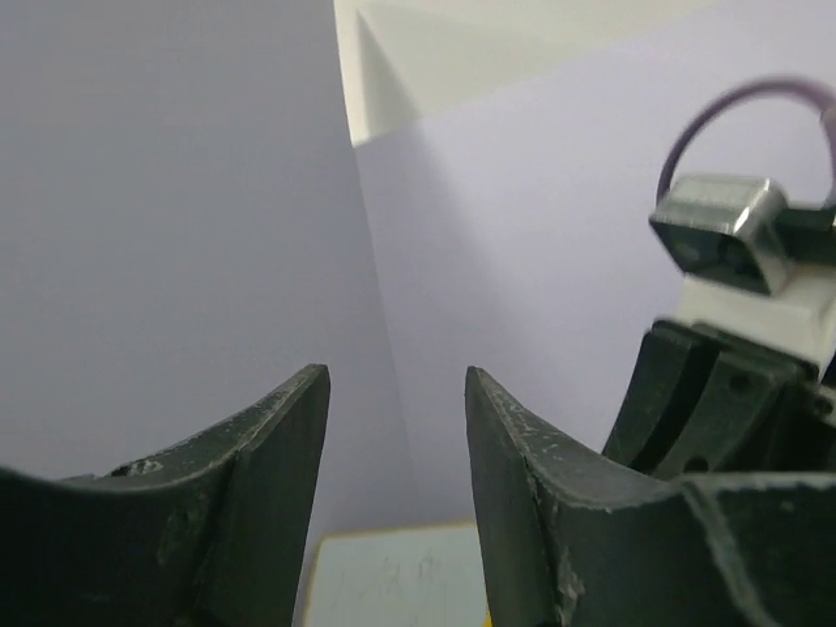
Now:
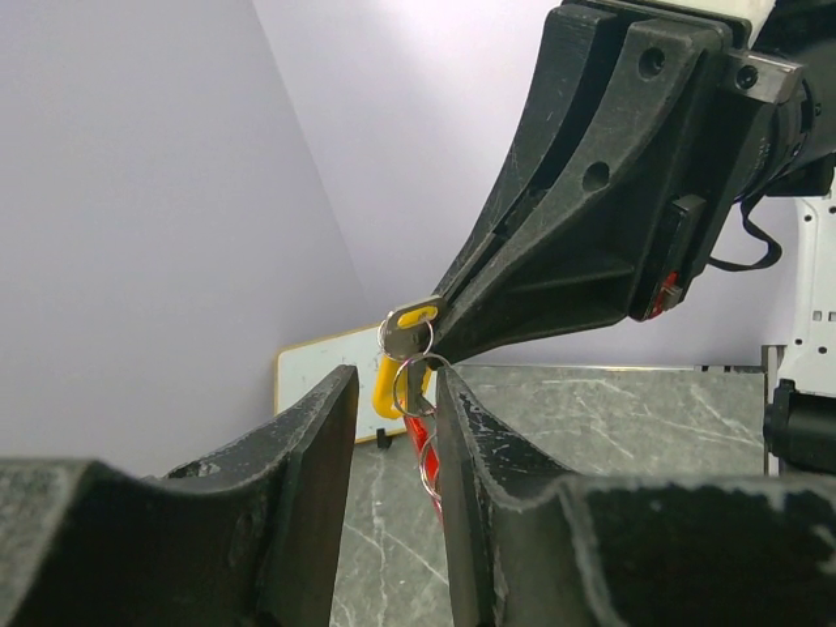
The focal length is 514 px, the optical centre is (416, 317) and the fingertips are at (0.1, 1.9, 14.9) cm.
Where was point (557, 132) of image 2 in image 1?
[655, 425]
